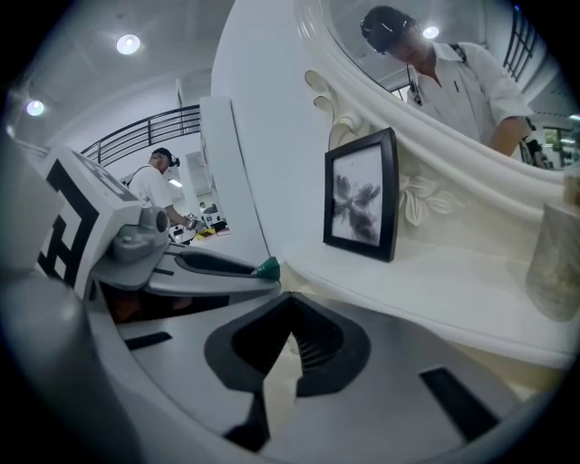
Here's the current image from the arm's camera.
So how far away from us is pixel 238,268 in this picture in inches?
5.3 in
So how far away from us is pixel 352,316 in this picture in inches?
2.7 in
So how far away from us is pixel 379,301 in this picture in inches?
4.8 in
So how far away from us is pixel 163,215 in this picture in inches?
3.7 in
